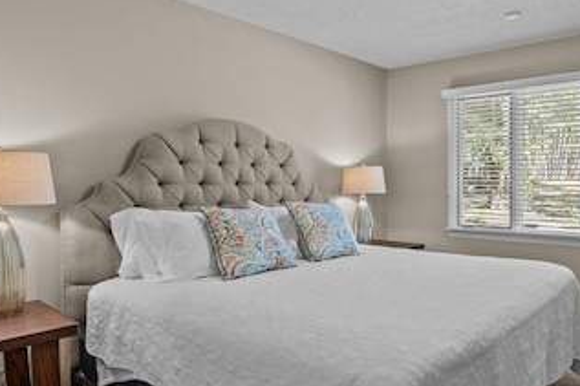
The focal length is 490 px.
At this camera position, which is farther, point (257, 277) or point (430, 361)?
point (257, 277)

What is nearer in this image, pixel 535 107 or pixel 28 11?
pixel 28 11

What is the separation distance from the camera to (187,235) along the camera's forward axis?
278cm

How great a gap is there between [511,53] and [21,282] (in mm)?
3856

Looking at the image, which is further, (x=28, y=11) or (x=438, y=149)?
(x=438, y=149)

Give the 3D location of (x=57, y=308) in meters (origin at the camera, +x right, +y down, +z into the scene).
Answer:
(-1.22, 0.62, 2.99)

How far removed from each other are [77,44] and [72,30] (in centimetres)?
8

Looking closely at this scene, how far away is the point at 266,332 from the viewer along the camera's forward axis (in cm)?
180

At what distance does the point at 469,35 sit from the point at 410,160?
4.73 ft

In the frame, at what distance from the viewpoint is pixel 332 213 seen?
11.3ft

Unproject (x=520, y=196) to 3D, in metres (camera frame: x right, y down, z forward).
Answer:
(2.05, 0.04, 4.03)

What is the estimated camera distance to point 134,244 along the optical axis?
282cm

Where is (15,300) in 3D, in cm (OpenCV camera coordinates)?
(-119, 48, 249)

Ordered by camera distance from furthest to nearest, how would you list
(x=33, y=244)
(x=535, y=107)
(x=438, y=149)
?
(x=438, y=149) > (x=535, y=107) > (x=33, y=244)

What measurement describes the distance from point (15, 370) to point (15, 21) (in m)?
1.75

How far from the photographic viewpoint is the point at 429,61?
15.2 ft

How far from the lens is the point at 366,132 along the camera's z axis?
15.8ft

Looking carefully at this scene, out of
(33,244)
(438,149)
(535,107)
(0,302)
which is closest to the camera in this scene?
(0,302)

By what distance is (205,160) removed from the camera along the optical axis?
11.2 ft

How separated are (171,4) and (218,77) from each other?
1.83 ft

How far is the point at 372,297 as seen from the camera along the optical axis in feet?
7.11

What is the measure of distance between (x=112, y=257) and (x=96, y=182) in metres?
0.48

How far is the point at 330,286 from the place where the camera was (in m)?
2.41
